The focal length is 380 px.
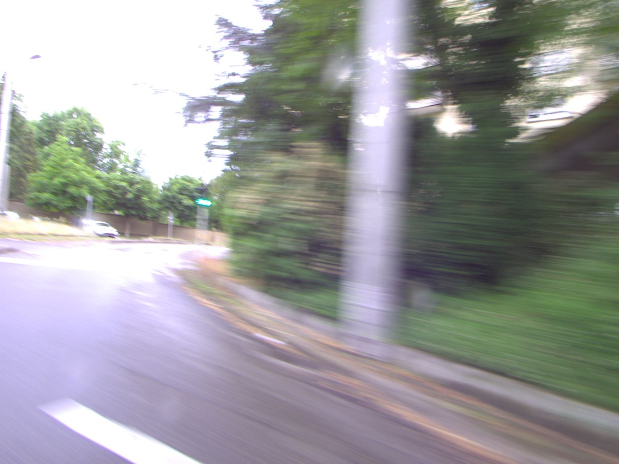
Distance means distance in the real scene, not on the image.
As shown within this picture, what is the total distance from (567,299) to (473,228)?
126cm

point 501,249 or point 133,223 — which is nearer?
point 501,249

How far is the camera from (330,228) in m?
6.00

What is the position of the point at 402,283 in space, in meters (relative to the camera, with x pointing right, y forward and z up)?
(1.55, 6.42, -0.83)

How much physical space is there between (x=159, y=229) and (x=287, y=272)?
149ft

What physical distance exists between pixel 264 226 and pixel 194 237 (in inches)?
1857

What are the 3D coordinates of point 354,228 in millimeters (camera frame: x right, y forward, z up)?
(728, 6236, 50)

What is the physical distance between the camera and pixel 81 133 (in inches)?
2239

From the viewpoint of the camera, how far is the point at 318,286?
6.09 meters

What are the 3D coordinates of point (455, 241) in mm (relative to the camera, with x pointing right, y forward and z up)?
(1912, 5101, -116)

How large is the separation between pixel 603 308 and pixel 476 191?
72.0 inches

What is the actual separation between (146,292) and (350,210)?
16.0 ft

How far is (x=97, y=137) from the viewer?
6077 cm

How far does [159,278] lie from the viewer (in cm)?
1033

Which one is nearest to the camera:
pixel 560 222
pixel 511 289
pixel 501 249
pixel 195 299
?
pixel 501 249

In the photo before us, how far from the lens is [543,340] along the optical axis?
3721 mm

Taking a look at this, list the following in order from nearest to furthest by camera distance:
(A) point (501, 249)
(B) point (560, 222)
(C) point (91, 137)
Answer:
(A) point (501, 249) → (B) point (560, 222) → (C) point (91, 137)

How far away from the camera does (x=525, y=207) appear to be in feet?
16.9

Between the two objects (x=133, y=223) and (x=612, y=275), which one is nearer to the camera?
(x=612, y=275)

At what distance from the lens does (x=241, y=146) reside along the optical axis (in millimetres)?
8009

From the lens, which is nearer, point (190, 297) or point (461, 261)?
point (461, 261)

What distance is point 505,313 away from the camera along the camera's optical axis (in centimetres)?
464

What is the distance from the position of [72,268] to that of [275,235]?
6.70 metres
